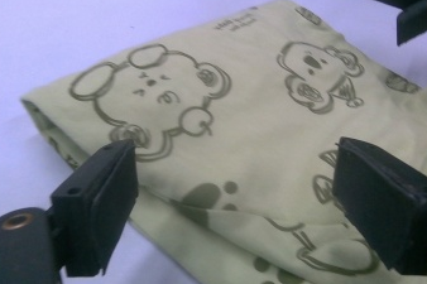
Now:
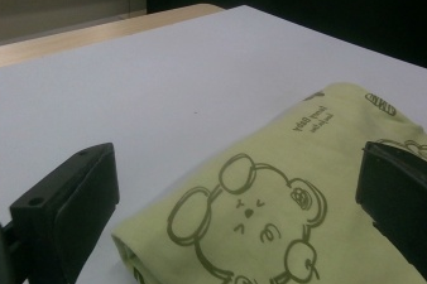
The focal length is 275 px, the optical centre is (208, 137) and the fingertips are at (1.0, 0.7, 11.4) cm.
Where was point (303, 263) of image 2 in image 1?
[198, 123]
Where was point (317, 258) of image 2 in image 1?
[213, 121]
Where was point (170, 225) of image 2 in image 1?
[72, 86]
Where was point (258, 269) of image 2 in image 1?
[151, 122]
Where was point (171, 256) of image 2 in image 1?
[69, 107]
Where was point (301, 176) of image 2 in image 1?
[211, 61]
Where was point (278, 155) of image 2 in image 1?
[193, 46]
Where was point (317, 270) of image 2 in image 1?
[211, 129]
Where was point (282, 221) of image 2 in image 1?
[183, 91]
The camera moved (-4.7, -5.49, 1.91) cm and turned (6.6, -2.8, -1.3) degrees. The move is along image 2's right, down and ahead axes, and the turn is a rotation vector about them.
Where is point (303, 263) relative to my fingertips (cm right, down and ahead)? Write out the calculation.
Same point in image 1: (198, 123)
Lens distortion: small
With the camera's turn undone = (198, 123) rotated by (-6.6, 2.8, 1.3) degrees = (211, 155)
Shift in y = 155 − 263 = -108 px
Pixels from centre = 155 − 137 = 18 px
Depth = (focal length × move down − pixels from centre × move ahead) / shift = (275 × (-5.49) − 18 × 1.91) / (-108) = (-1509.75 − 34.38) / (-108) = -1544.13 / (-108) = 14.3 cm
Right of the camera = (x − centre x) × depth / focal length = (303 − 208) × 14.3 / 275 = 4.9 cm
Down from the camera = (y − centre y) × depth / focal length = (263 − 137) × 14.3 / 275 = 6.6 cm
Offset = (right, down, depth) − fingertips = (4.9, 6.6, 14.3) − (1.0, 0.7, 11.4) = (3.9, 5.9, 2.9) cm
Would the fingertips close on that exact spot? no
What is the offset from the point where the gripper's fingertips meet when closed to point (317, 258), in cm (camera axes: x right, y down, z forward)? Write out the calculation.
Same point in image 1: (213, 121)
Lens distortion: small
With the camera's turn undone = (213, 121) rotated by (-6.6, 2.8, 1.3) degrees = (226, 153)
Shift in y = 153 − 258 = -105 px
Pixels from centre = 153 − 137 = 16 px
Depth = (focal length × move down − pixels from centre × move ahead) / shift = (275 × (-5.49) − 16 × 1.91) / (-105) = (-1509.75 − 30.56) / (-105) = -1540.31 / (-105) = 14.7 cm
Right of the camera = (x − centre x) × depth / focal length = (317 − 208) × 14.7 / 275 = 5.8 cm
Down from the camera = (y − centre y) × depth / focal length = (258 − 137) × 14.7 / 275 = 6.5 cm
Offset = (right, down, depth) − fingertips = (5.8, 6.5, 14.7) − (1.0, 0.7, 11.4) = (4.8, 5.8, 3.3) cm
Would the fingertips close on that exact spot? no
